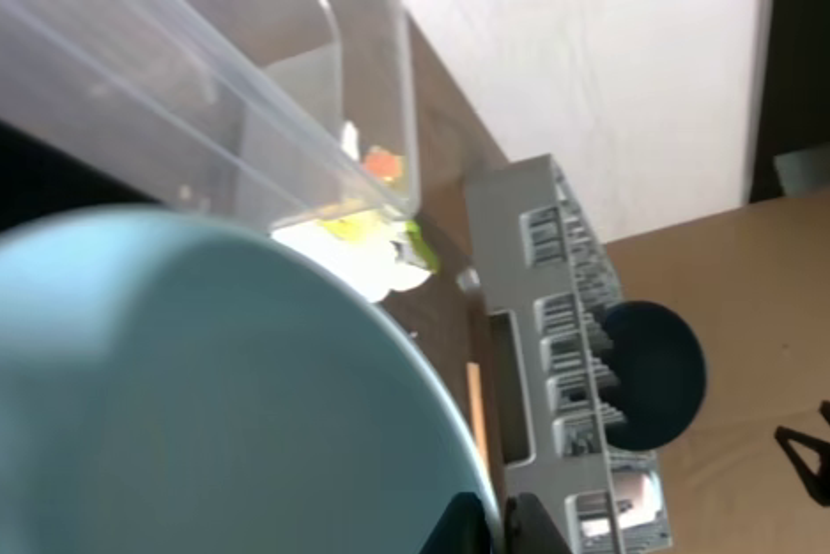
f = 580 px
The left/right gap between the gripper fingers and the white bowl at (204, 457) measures 67mm left.
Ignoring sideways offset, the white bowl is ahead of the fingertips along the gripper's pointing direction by 33mm.
